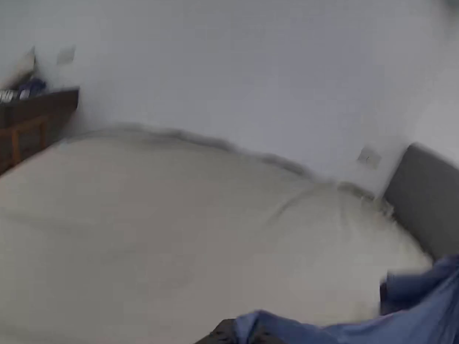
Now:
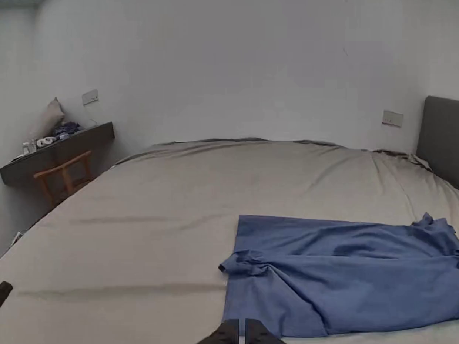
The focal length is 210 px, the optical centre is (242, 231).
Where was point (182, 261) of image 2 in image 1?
[99, 304]
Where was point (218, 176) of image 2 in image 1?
[168, 185]
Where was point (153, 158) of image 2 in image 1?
[107, 142]
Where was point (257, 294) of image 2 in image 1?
out of view
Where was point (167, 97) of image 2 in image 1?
[143, 76]
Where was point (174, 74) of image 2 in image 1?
[157, 53]
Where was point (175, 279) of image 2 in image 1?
[89, 328]
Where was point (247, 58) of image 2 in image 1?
[240, 57]
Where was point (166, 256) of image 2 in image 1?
[82, 293]
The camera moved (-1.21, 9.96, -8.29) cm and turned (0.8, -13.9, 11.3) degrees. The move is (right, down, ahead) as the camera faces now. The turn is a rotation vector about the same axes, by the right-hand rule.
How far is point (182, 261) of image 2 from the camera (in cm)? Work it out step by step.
Same point in image 1: (99, 304)
Lens distortion: too large to triangulate
Depth by eye ≈ 40.2 cm
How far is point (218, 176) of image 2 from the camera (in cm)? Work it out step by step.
Same point in image 1: (168, 185)
Lens distortion: small
With the camera's turn undone = (168, 185) rotated by (-0.8, 13.9, -11.3) degrees = (215, 200)
Parallax in y = 200 − 176 = 24 px
Pixels from centre = 200 − 231 = -31 px
Depth = (focal length × move down − pixels from centre × move ahead) ÷ parallax = (210 × 9.96 − (-31) × (-8.29)) ÷ 24 = (2091.6 − 256.99) ÷ 24 = 1834.61 ÷ 24 = 76.4 cm
